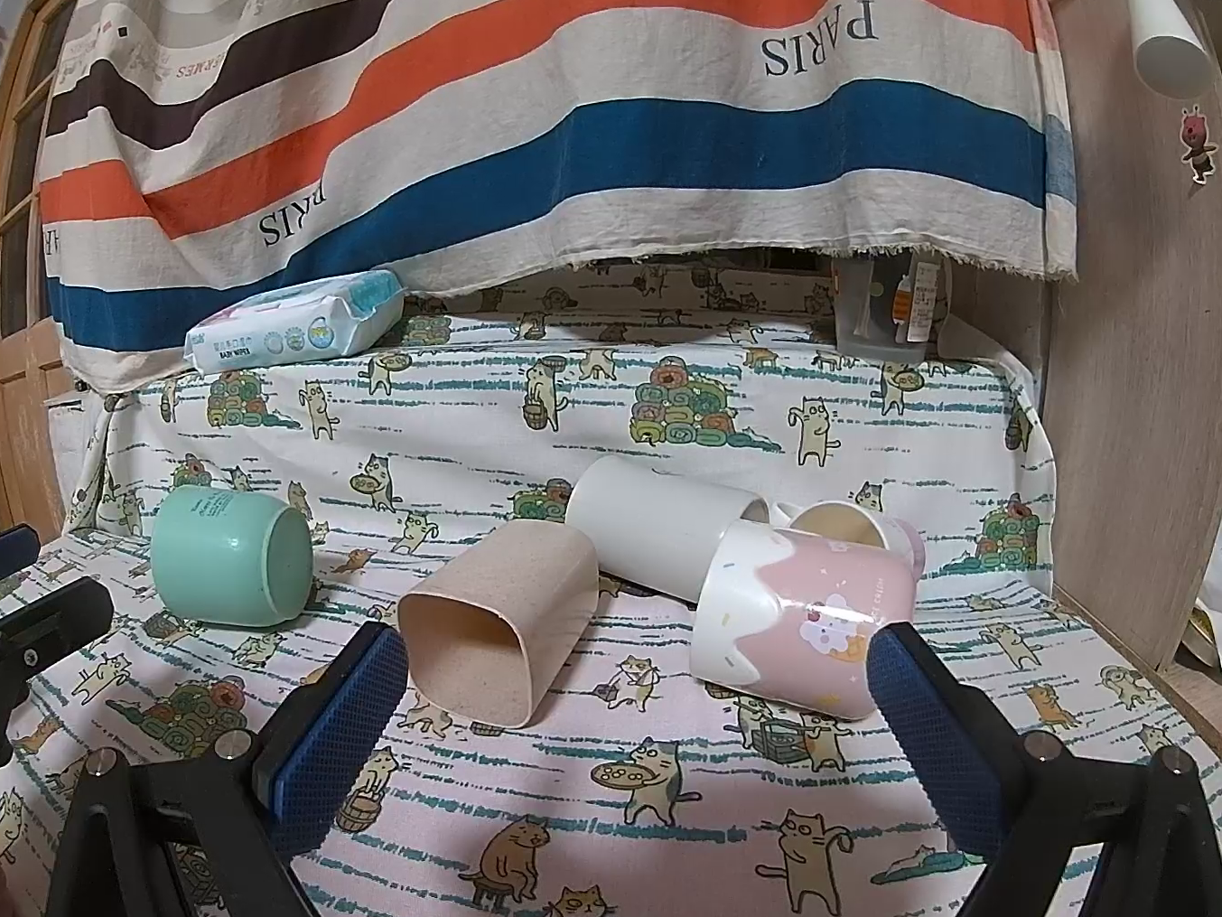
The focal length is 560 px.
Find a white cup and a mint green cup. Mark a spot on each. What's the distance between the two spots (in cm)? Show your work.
White cup: pixel (656, 526), depth ~ 33.1 cm
Mint green cup: pixel (229, 555), depth ~ 25.3 cm
Difference in the image plane ~ 24.6 cm
Depth difference = 33.1 - 25.3 = 7.8 cm
Total distance = sqrt(difference in the image plane**2 + depth difference**2) = sqrt(24.6**2 + 7.8**2) = 25.8 cm
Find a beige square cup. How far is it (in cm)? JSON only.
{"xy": [510, 583], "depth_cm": 24.4}
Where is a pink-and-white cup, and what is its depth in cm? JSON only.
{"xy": [791, 607], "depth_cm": 22.1}
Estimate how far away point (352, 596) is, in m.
0.33
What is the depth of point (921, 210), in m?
0.29
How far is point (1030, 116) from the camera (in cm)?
26.9
